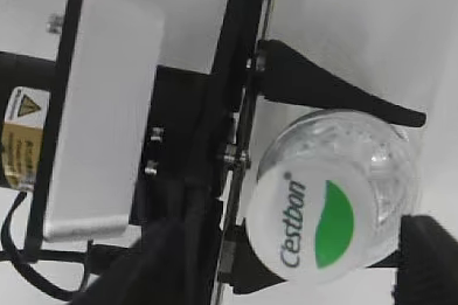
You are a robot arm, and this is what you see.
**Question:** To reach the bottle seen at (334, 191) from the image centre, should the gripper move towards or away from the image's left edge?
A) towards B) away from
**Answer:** B) away from

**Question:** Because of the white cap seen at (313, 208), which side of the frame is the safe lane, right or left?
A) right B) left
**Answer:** B) left

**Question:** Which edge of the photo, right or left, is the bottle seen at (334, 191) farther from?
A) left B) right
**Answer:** A) left

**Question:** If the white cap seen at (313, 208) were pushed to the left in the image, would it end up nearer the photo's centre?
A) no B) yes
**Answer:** B) yes

